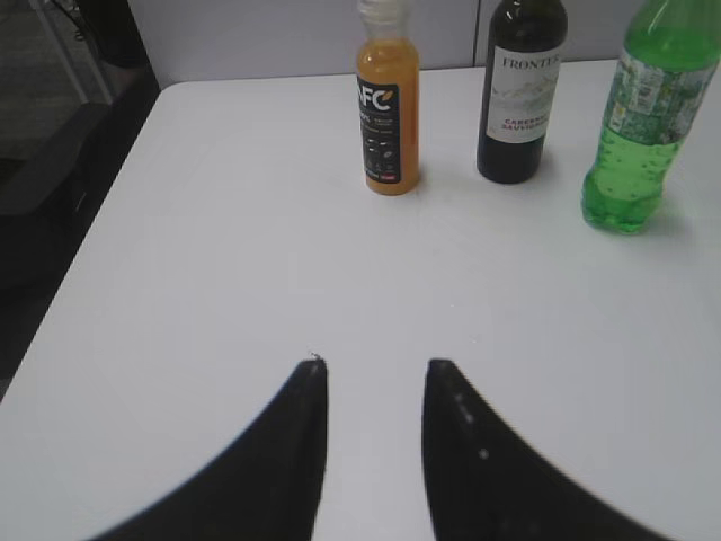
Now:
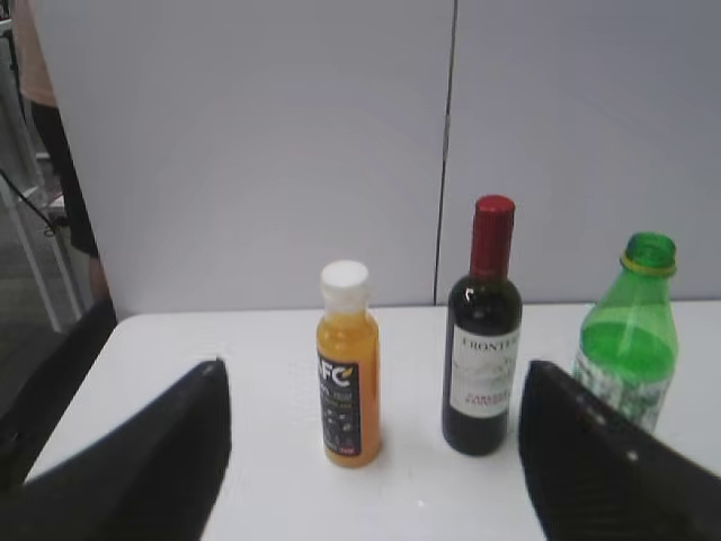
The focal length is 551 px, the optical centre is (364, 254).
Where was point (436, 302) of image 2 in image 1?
[475, 63]
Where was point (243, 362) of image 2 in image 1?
[287, 119]
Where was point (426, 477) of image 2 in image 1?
[462, 204]
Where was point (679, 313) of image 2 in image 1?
out of view
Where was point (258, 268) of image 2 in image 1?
[293, 29]
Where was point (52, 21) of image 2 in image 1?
out of view
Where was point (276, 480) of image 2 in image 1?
[325, 209]
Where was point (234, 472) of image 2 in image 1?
[287, 203]
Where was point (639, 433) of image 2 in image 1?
on the gripper
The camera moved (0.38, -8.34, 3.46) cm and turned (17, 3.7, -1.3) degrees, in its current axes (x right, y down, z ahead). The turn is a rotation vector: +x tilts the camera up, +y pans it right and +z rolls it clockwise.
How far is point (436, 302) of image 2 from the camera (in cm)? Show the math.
Match in image 1: (475, 63)
Lens distortion: small
Corrected for the turn = (475, 63) rotated by (-17, -3.7, 1.3) degrees = (435, 237)
Disparity in y = 237 - 302 = -65 px
Pixels from centre = 237 - 254 = -17 px
Depth = (focal length * move down - pixels from centre * move ahead) / disparity = (551 * (-8.34) - (-17) * 3.46) / (-65) = (-4595.34 - (-58.82)) / (-65) = -4536.52 / (-65) = 69.8 cm
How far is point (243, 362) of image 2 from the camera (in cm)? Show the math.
Match in image 1: (287, 119)
Lens distortion: small
Corrected for the turn = (287, 119) rotated by (-17, -3.7, 1.3) degrees = (254, 283)
Disparity in y = 283 - 362 = -79 px
Pixels from centre = 283 - 254 = 29 px
Depth = (focal length * move down - pixels from centre * move ahead) / disparity = (551 * (-8.34) - 29 * 3.46) / (-79) = (-4595.34 - 100.34) / (-79) = -4695.68 / (-79) = 59.4 cm
